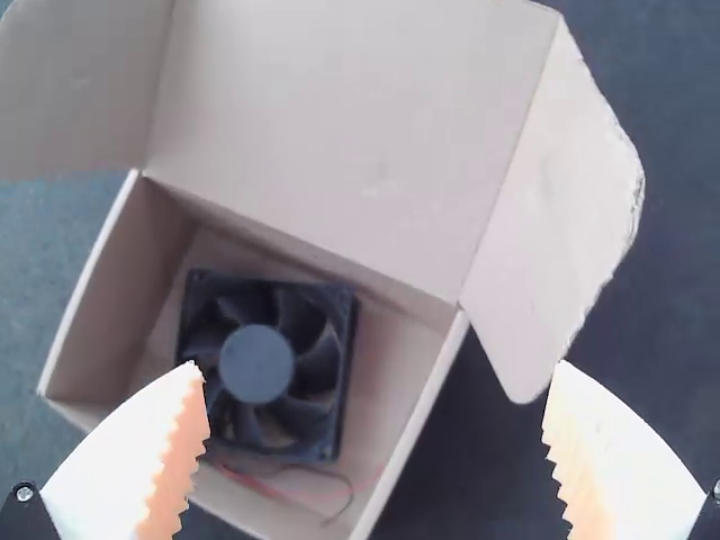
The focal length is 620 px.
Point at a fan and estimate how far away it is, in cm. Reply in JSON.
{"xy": [268, 369], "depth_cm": 31.1}
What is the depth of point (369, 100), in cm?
23.5
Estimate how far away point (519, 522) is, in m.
0.317
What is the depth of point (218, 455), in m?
0.335
